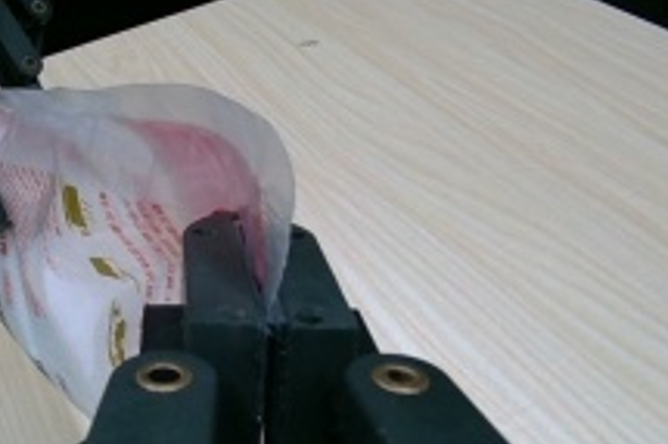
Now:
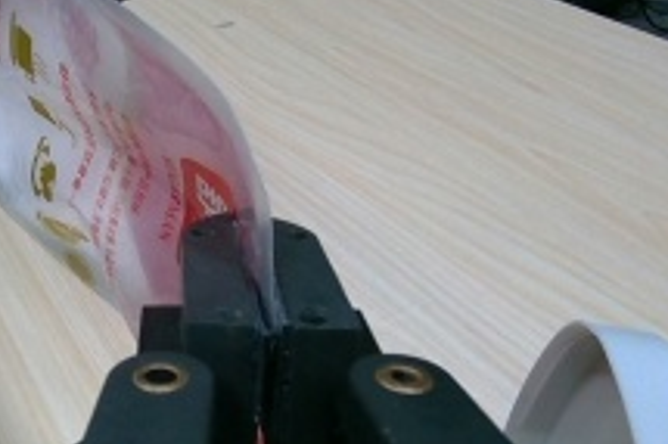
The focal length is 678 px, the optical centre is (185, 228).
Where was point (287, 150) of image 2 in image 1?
[380, 196]
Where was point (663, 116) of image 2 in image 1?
out of view
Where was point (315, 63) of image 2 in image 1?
[410, 95]
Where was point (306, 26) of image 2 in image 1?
[399, 50]
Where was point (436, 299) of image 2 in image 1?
[561, 399]
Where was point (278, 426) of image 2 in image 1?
on the gripper
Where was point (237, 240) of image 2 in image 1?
on the gripper
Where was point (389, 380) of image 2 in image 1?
on the gripper
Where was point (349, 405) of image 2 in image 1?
on the gripper
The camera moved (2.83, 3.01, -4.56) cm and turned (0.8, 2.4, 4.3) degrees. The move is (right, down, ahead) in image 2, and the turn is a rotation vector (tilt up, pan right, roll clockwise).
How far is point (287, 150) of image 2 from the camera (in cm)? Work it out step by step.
Match in image 1: (380, 196)
Lens distortion: small
Without the rotation = (380, 196) rotated by (-0.8, -2.4, -4.3) degrees = (347, 192)
Disparity in x = 347 - 287 = 60 px
Pixels from centre = 347 - 185 = 162 px
Depth = (focal length * move right - pixels from centre * move ahead) / disparity = (678 * 2.83 - 162 * (-4.56)) / 60 = (1918.74 - (-738.72)) / 60 = 2657.46 / 60 = 44.3 cm
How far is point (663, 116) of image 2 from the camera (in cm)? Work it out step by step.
Match in image 1: out of view, so can't triangulate
Depth by eye: about 41.8 cm
